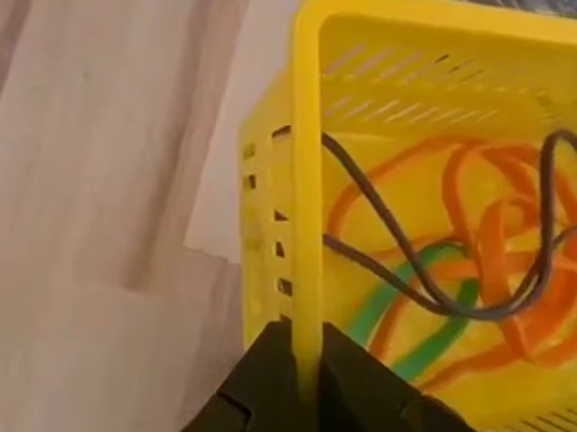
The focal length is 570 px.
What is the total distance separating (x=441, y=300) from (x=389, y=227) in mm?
26

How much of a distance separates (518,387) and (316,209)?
13.5 cm

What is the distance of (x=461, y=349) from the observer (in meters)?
0.182

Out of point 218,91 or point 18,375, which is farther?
point 218,91

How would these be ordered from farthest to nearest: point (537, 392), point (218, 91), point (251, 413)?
point (218, 91) → point (537, 392) → point (251, 413)

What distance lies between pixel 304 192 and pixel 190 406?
0.198 metres

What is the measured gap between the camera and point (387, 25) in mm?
105

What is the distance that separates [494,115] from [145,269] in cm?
15.9

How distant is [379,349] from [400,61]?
8.4cm

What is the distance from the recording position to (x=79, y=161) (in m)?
0.238

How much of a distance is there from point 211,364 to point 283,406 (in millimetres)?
205

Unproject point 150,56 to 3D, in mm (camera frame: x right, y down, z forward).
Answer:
(-63, -73, 259)

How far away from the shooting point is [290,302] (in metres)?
0.101

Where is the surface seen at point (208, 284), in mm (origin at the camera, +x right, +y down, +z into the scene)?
(-39, 33, 268)

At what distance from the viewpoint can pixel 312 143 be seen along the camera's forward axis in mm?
94

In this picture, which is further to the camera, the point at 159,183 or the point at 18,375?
the point at 159,183

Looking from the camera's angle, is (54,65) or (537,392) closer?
(537,392)

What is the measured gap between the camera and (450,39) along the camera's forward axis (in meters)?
0.112

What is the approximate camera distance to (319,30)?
0.099 m

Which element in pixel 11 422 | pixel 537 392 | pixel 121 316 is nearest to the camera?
pixel 537 392

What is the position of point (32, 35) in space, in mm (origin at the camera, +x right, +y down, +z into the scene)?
(-106, -75, 231)

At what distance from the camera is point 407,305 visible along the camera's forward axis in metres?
0.173

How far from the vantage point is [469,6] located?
0.108 m
